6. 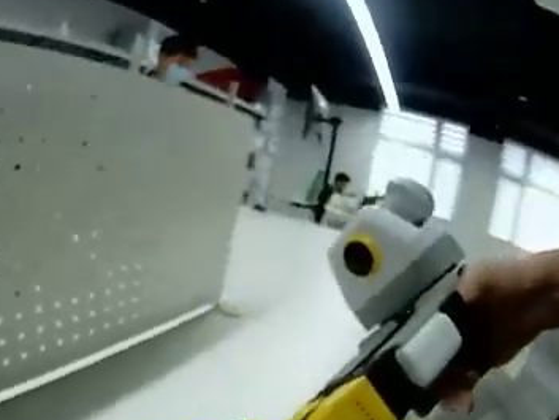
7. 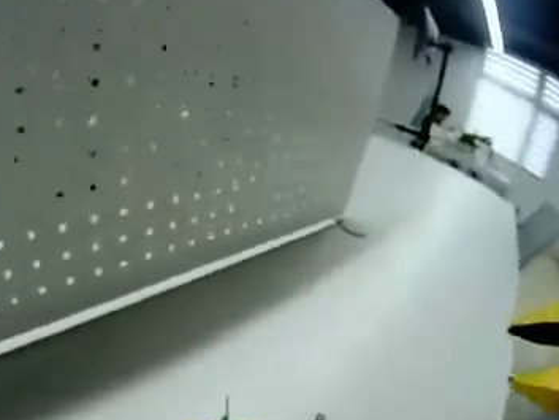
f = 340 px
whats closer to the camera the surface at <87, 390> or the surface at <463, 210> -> The surface at <87, 390>
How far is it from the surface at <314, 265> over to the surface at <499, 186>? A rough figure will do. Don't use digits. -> Three hundred twelve centimetres
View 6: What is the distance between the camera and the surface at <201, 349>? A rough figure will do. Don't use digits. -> Forty-seven centimetres
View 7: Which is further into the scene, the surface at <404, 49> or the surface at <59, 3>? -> The surface at <404, 49>
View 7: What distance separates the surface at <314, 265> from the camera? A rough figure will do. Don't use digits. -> Forty-four centimetres
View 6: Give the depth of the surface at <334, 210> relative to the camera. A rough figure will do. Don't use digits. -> Three hundred sixty-eight centimetres
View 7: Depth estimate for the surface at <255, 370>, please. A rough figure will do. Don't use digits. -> Twenty-seven centimetres
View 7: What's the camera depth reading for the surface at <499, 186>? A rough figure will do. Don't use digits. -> Two hundred seventy-four centimetres
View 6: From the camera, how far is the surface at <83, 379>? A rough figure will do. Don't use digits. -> Thirty-two centimetres
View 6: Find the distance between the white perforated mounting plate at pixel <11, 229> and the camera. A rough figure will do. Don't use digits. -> Twenty-four centimetres
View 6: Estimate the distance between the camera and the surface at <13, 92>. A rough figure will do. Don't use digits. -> Twenty-two centimetres
